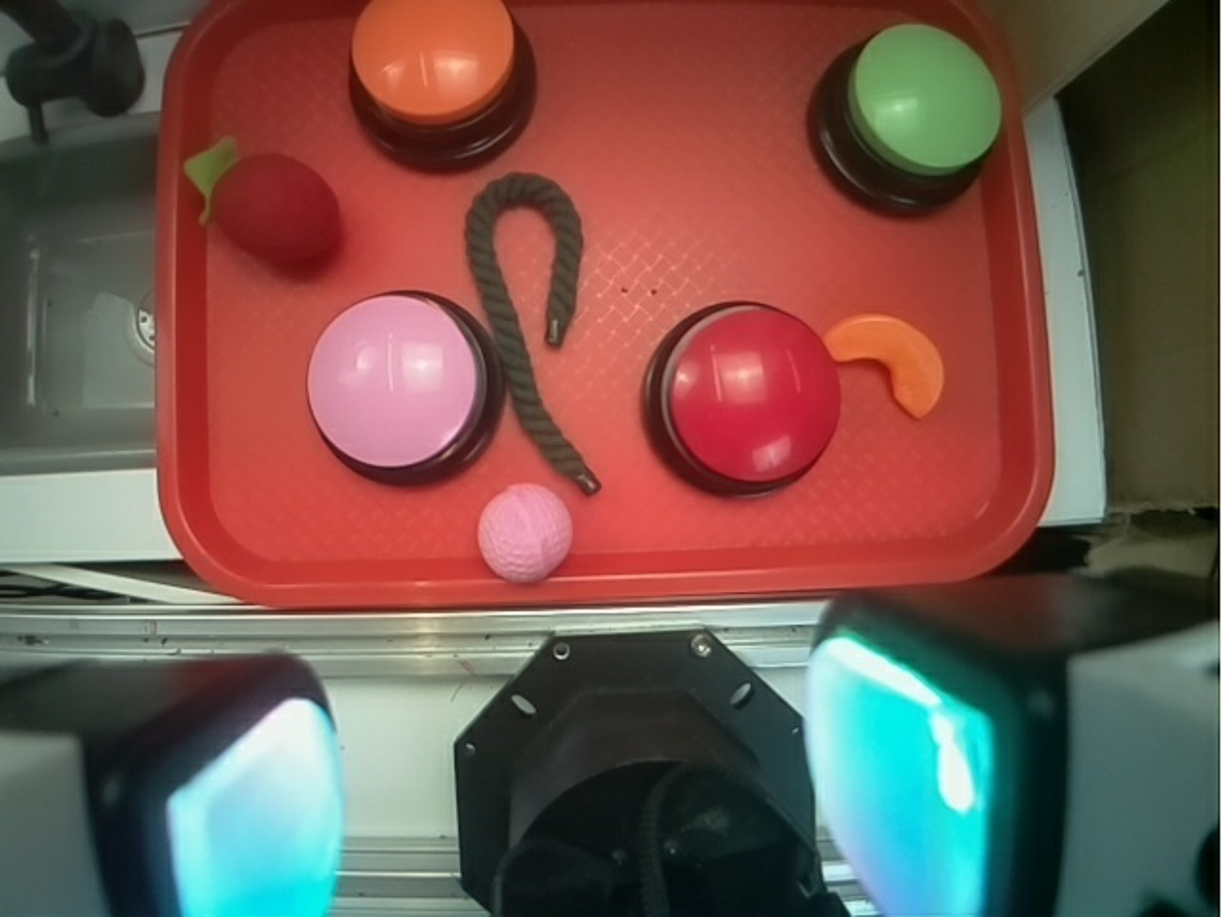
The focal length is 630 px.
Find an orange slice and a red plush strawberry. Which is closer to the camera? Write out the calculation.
Orange slice: pixel (894, 358), depth ≈ 28.2 cm
Red plush strawberry: pixel (281, 209), depth ≈ 25.6 cm
Comparison: 25.6 < 28.2
Closer: red plush strawberry
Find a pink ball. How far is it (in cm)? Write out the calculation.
Position in the image: (526, 530)
Edges: (489, 568), (558, 499)
Apparent size = √((558 - 489)² + (568 - 499)²) = 98 px
True size ≈ 4.0 cm
Depth = focal length × true size / apparent size = 630 × 4.0 / 98 = 25.7 cm
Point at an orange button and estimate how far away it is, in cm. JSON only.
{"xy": [436, 58], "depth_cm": 25.4}
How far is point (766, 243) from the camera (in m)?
0.29
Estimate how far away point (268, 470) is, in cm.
28.5
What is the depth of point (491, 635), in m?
0.28
